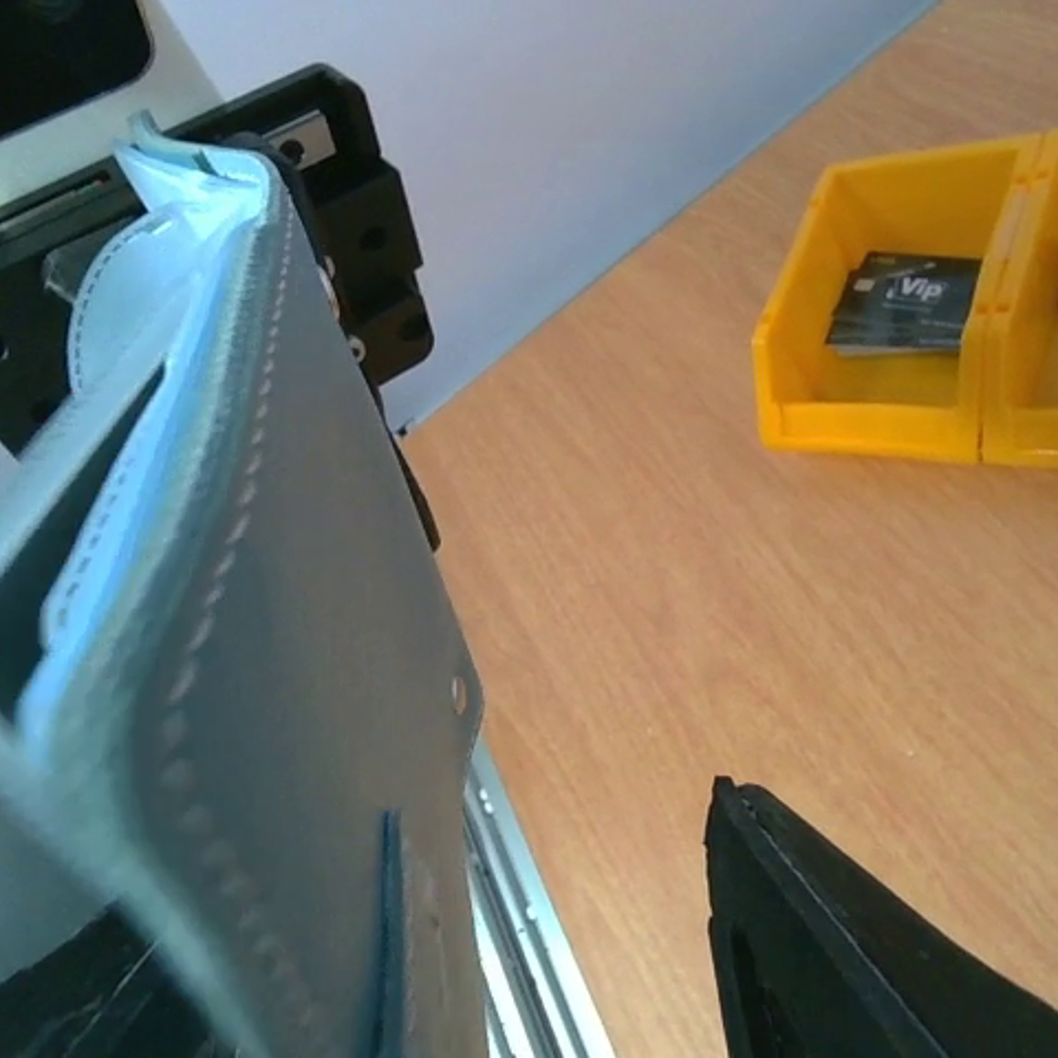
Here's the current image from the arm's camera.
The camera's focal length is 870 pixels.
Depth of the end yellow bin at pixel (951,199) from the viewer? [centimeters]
about 49.9cm

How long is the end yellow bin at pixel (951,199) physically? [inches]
about 7.1in

